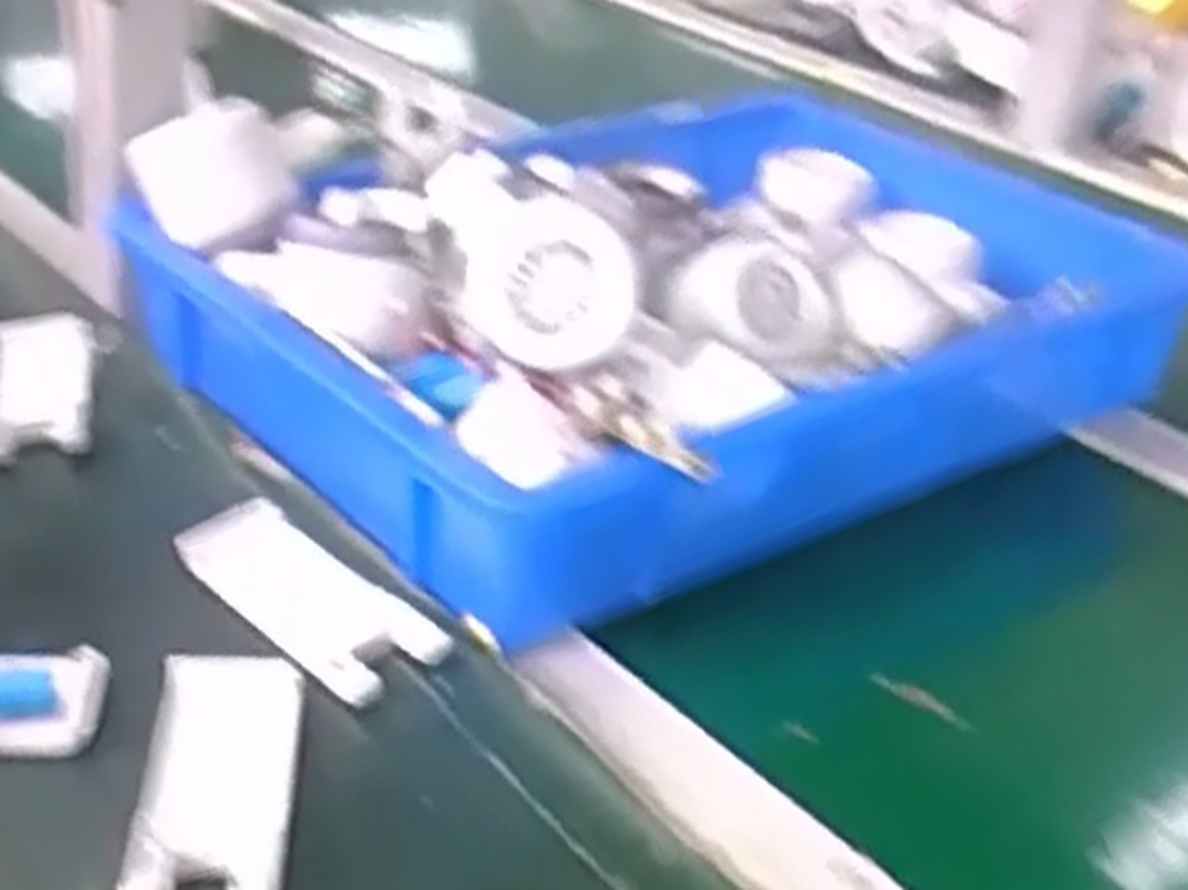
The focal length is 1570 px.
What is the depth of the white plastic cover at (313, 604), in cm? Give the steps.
Opposite edges: (232, 507), (430, 666)
True size: about 8.9 cm
Size in pixels = sqrt((430 - 232)^2 + (666 - 507)^2) = 254 px
Distance = focal length * true size / size in pixels = 1570 * 8.9 / 254 = 55.0 cm
